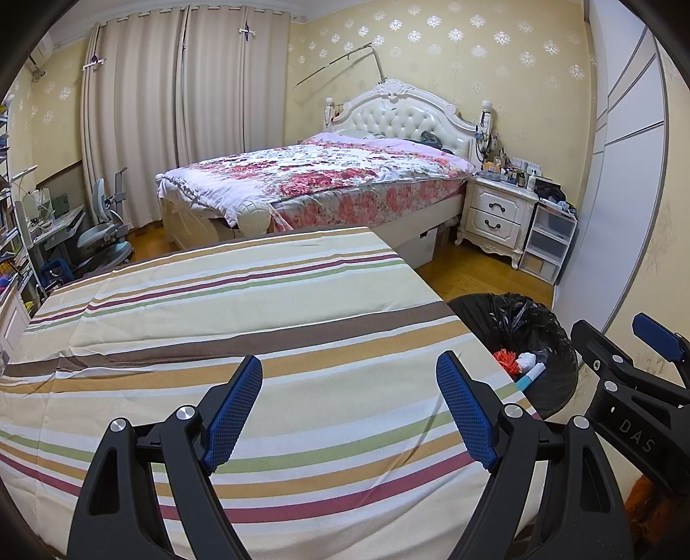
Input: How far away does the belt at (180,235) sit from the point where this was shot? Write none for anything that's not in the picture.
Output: none
Input: Can you estimate how far pixel (492,289) is from the bin at (518,319)? Write none for anything that's not in the picture.
Output: Looks like 119.5 cm.
Input: The striped cloth at (259,302) closer than pixel (408,360)? Write none for anything that's not in the picture.
Output: no
